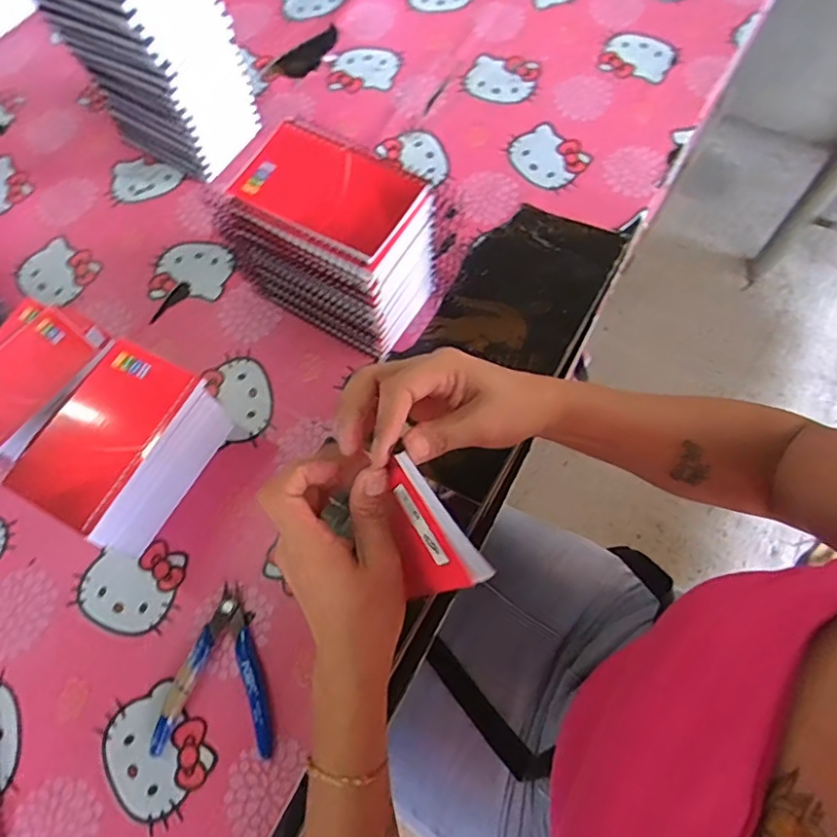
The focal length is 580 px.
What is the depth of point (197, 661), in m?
0.424
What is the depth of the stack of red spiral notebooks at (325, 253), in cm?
48.3
